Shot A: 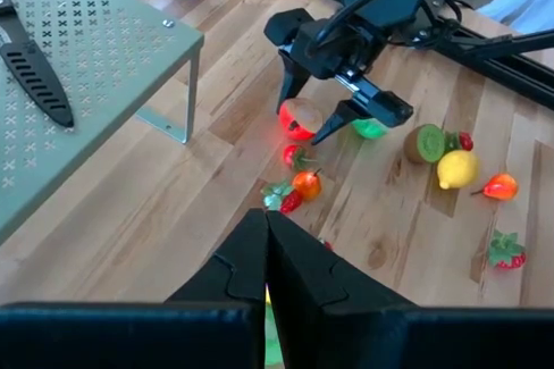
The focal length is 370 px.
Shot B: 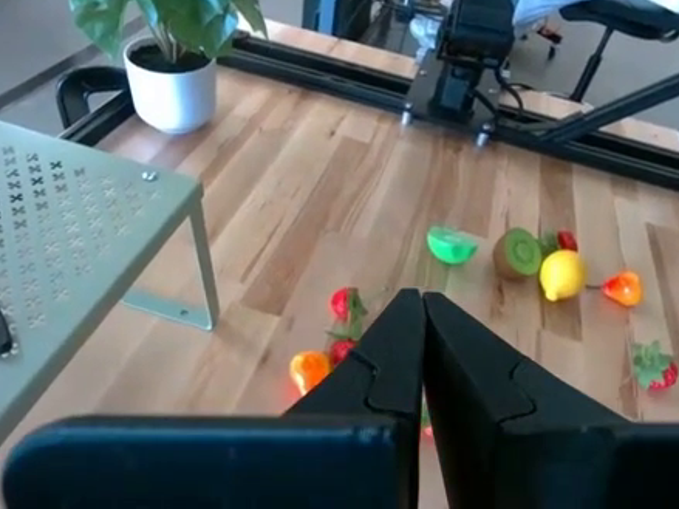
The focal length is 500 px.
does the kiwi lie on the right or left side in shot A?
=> right
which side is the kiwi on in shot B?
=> right
